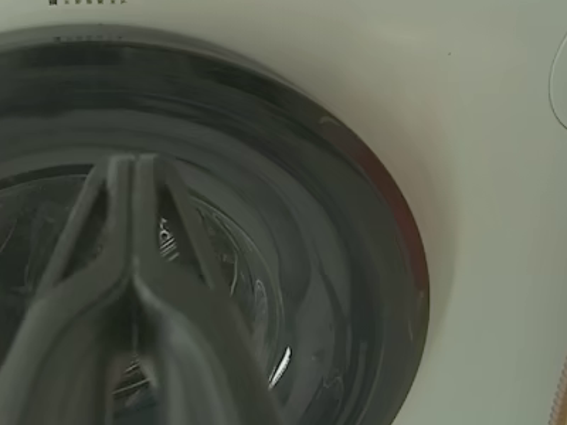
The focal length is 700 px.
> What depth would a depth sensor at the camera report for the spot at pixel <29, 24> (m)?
0.390
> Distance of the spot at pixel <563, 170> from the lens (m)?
0.552
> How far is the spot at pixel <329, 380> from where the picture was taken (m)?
0.562
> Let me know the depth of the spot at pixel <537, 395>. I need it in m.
0.664
